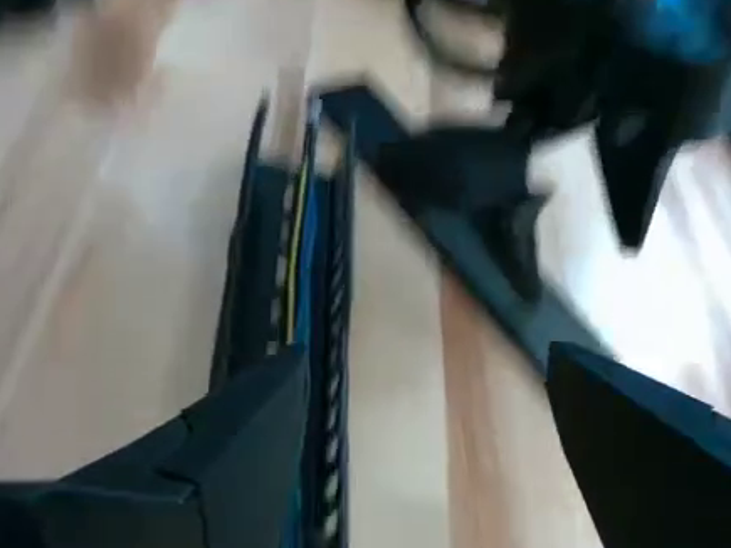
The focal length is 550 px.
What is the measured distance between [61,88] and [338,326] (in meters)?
0.193

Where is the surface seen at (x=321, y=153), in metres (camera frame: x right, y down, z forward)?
(-0.025, -0.070, 0.324)

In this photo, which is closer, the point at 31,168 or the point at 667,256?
the point at 31,168

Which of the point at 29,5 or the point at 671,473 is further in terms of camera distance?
the point at 29,5

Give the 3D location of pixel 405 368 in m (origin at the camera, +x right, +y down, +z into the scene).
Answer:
(0.020, 0.047, 0.267)

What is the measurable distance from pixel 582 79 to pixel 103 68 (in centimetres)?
25.1

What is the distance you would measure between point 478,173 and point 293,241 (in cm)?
10.1

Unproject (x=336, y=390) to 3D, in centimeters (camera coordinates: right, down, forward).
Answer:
(-1.2, 5.0, 23.5)

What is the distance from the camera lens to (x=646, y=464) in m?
0.072

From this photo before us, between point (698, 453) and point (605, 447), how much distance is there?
0.022m

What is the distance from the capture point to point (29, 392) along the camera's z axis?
0.696 ft

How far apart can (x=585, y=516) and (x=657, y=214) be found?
248 millimetres

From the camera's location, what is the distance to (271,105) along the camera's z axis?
0.335m

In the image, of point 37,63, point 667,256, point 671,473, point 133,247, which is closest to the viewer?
point 671,473

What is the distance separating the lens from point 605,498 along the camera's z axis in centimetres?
8.3

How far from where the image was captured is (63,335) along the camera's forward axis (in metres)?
0.227

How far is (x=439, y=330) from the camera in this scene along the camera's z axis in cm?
28.6

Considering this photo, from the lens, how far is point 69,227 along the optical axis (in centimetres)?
25.3

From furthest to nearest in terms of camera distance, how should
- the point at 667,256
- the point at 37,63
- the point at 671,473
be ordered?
the point at 667,256 > the point at 37,63 > the point at 671,473

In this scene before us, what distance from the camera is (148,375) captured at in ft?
0.751

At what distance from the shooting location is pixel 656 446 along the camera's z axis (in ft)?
0.227

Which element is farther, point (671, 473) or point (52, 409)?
point (52, 409)

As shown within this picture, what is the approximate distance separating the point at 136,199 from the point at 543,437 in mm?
233
